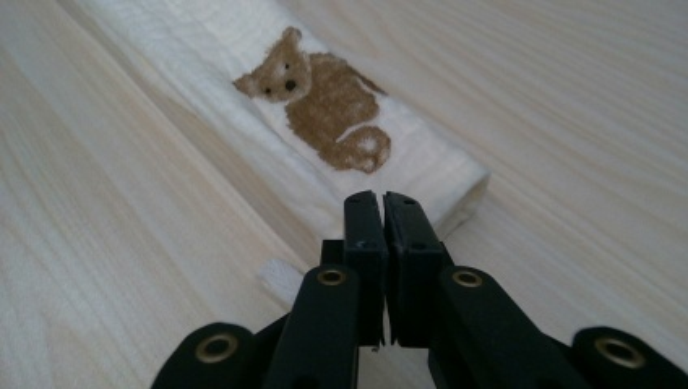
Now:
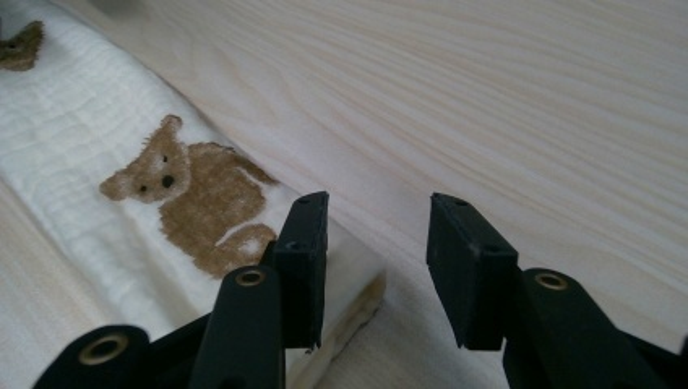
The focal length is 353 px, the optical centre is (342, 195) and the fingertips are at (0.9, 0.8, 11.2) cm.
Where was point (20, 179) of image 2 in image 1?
[163, 59]
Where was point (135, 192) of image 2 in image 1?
[262, 92]
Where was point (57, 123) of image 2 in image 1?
[188, 28]
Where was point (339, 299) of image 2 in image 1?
[445, 199]
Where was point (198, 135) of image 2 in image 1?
[317, 46]
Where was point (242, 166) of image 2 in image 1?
[357, 76]
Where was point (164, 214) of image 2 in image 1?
[289, 113]
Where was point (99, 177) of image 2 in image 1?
[231, 76]
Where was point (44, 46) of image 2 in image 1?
out of view
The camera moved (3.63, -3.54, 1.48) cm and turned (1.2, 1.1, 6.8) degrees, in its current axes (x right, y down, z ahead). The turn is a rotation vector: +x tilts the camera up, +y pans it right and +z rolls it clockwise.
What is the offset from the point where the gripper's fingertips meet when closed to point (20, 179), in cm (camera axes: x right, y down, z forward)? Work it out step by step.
In image 1: (163, 59)
Lens distortion: small
Corrected for the turn = (163, 59) rotated by (-1.2, -1.1, -6.8) degrees = (141, 89)
Disparity in x = 141 - 20 = 121 px
Pixels from centre = 141 - 342 = -201 px
Depth = (focal length * move right - pixels from centre * move ahead) / disparity = (353 * 3.63 - (-201) * 1.48) / 121 = (1281.39 - (-297.48)) / 121 = 1578.87 / 121 = 13.0 cm
Right of the camera = (x - centre x) * depth / focal length = (20 - 342) * 13.0 / 353 = -11.9 cm
Down from the camera = (y - centre y) * depth / focal length = (179 - 195) * 13.0 / 353 = -0.6 cm
From the fingertips = (right, down, depth) - fingertips = (-11.9, -0.6, 13.0) - (0.9, 0.8, 11.2) = (-12.8, -1.4, 1.8) cm
Between the fingers? no
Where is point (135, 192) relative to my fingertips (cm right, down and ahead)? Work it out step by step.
In image 1: (262, 92)
Lens distortion: small
Corrected for the turn = (262, 92) rotated by (-1.2, -1.1, -6.8) degrees = (244, 110)
Disparity in x = 244 - 135 = 109 px
Pixels from centre = 244 - 342 = -98 px
Depth = (focal length * move right - pixels from centre * move ahead) / disparity = (353 * 3.63 - (-98) * 1.48) / 109 = (1281.39 - (-145.04)) / 109 = 1426.43 / 109 = 13.1 cm
Right of the camera = (x - centre x) * depth / focal length = (135 - 342) * 13.1 / 353 = -7.7 cm
Down from the camera = (y - centre y) * depth / focal length = (192 - 195) * 13.1 / 353 = -0.1 cm
From the fingertips = (right, down, depth) - fingertips = (-7.7, -0.1, 13.1) - (0.9, 0.8, 11.2) = (-8.6, -0.9, 1.9) cm
Between the fingers? no
